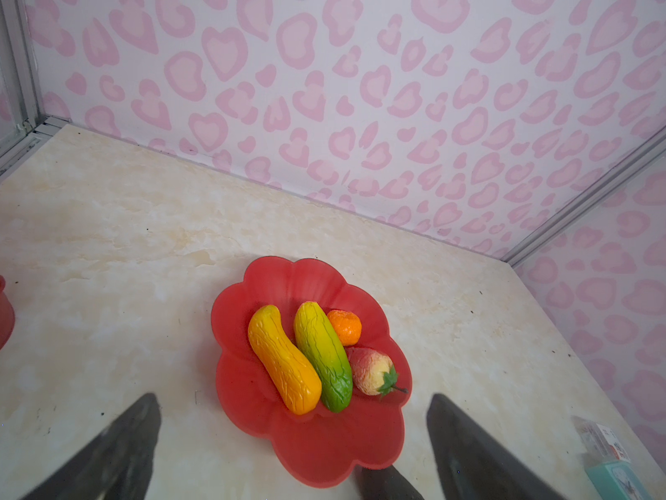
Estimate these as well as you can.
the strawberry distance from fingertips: 264 mm.
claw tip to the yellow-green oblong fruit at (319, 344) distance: 250 mm.
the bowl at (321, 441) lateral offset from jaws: Right 34 mm.
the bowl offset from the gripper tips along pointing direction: 115 mm.
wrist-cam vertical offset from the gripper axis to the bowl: Down 210 mm.
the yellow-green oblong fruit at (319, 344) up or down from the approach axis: Down.
